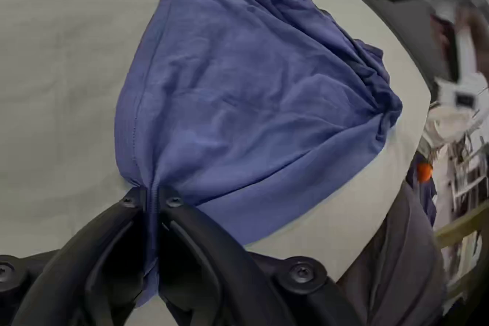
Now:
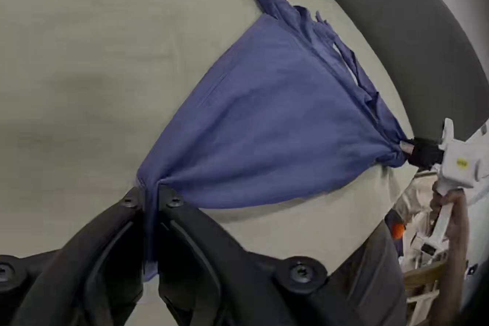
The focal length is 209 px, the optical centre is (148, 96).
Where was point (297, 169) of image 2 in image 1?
[258, 182]
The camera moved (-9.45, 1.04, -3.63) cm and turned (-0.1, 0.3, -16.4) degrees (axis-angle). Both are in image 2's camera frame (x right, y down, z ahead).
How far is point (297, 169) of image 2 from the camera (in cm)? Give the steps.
Same point in image 1: (258, 182)
Lens distortion: too large to triangulate
Depth by eye ~ 17.5 cm
